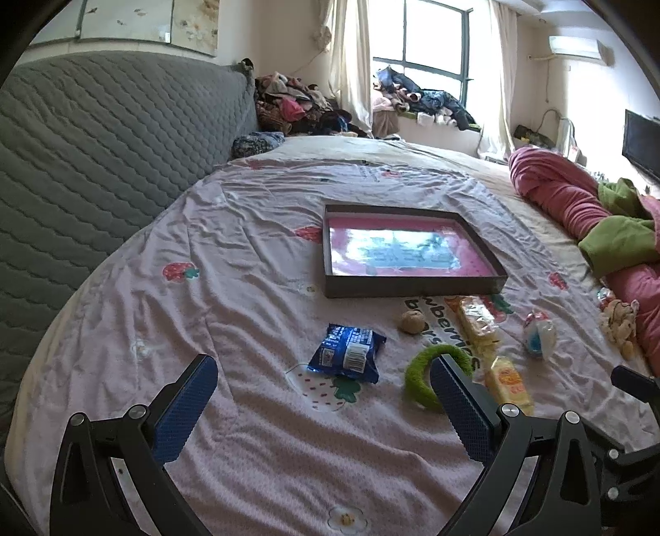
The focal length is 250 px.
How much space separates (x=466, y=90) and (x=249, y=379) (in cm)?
395.2

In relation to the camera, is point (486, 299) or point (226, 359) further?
point (486, 299)

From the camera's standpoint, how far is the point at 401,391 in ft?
0.76

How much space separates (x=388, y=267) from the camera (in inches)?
15.47

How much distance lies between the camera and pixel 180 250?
0.41 metres

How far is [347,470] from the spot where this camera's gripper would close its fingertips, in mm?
125

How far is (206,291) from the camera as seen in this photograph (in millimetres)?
329

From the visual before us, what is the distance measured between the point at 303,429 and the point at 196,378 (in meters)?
0.14

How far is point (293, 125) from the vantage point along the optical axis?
153.4cm

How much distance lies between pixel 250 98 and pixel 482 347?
5.403 ft

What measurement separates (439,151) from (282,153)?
96.4 cm

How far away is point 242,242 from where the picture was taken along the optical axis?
1.435 ft

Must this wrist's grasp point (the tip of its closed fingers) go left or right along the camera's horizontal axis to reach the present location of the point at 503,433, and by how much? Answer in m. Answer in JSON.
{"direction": "right", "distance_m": 0.055}

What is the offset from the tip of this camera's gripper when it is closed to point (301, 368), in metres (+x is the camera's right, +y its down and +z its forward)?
(-0.025, 0.053, 0.119)

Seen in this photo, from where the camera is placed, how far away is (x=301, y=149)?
1.13 meters

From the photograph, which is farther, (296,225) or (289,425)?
(296,225)

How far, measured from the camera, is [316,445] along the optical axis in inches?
7.23

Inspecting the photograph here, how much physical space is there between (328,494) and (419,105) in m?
3.12

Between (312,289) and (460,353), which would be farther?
(312,289)

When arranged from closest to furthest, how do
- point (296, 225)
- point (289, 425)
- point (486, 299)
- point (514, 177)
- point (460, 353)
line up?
point (289, 425) → point (460, 353) → point (486, 299) → point (296, 225) → point (514, 177)

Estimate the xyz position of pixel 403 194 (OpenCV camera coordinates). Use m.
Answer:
(0.200, -0.228, 0.612)

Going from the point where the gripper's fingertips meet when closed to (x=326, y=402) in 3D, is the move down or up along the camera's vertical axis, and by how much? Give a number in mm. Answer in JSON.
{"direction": "down", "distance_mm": 79}

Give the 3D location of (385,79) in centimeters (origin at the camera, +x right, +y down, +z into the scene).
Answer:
(65.5, -222.1, 207.5)

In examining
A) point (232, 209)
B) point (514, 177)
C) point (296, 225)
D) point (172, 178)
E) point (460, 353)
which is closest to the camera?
point (460, 353)

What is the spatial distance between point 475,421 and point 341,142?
152.9cm

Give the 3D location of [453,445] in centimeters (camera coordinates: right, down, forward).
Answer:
(11.5, 14.8, 17.4)

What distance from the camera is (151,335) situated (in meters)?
0.26
